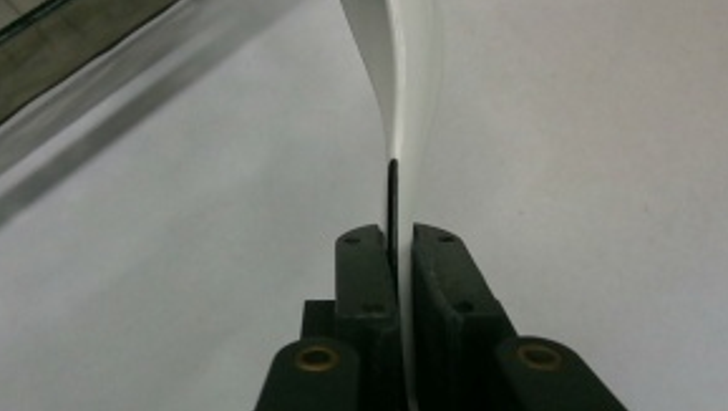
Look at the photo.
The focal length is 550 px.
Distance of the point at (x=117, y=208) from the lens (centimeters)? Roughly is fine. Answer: Its depth is about 16 cm.
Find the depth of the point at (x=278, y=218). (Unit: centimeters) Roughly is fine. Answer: That's 17 cm.
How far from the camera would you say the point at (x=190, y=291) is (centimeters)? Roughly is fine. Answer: It's about 16 cm away.
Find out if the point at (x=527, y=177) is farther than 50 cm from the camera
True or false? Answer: false
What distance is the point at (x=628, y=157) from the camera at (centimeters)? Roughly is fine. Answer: Around 19 cm.
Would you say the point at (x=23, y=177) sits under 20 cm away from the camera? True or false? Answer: true
